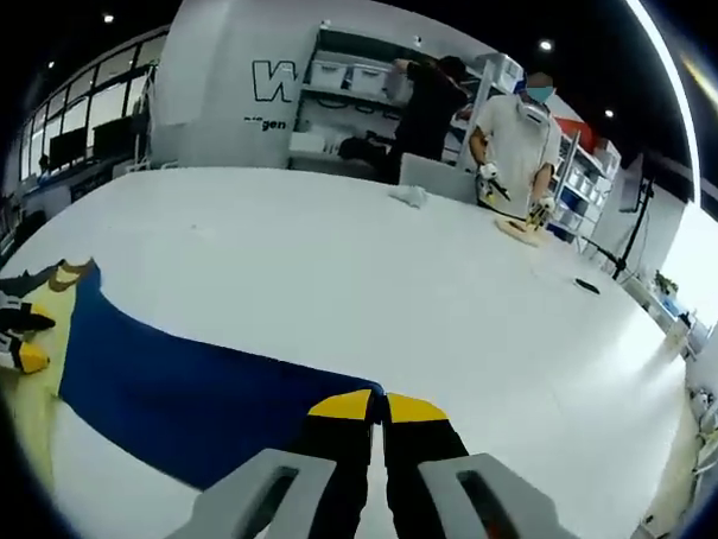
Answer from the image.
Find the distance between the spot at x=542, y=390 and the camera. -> 8.2 inches
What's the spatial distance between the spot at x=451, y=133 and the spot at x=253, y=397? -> 112.9 inches
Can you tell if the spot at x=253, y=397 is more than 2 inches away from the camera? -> yes
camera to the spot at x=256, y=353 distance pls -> 8.0 inches
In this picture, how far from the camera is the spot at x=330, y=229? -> 18.1 inches
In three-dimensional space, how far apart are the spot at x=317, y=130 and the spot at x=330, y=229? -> 68.6 inches
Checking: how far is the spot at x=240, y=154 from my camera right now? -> 43.6 inches
